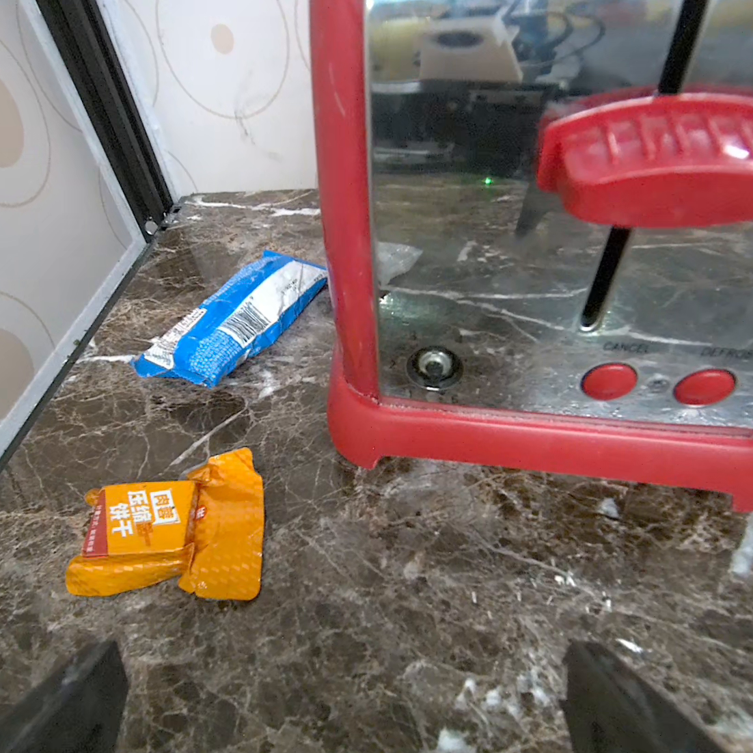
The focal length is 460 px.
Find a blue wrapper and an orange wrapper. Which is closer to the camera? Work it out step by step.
Blue wrapper: at (244, 317), depth ≈ 26.3 cm
Orange wrapper: at (166, 528), depth ≈ 18.6 cm
Depths: 18.6 < 26.3
Closer to the camera: orange wrapper
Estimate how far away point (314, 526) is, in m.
0.20
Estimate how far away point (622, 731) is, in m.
0.07
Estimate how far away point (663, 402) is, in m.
0.15
